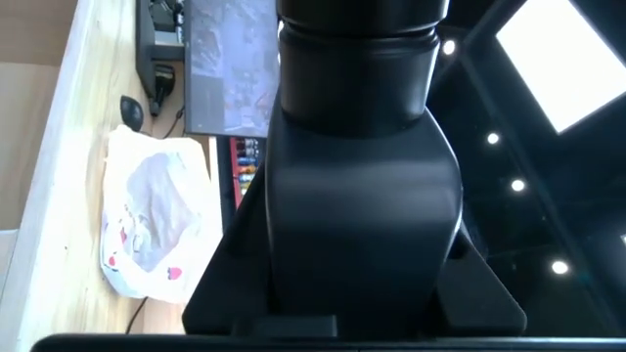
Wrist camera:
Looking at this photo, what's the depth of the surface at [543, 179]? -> 114.6 inches
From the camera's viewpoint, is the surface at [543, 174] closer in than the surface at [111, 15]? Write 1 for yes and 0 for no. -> 0
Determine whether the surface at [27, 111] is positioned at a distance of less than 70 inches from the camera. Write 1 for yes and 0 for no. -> 1
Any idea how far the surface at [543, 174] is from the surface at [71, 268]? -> 137.7 inches
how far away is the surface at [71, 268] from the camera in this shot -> 14.1 inches
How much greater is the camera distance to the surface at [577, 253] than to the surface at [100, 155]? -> 87.8 inches
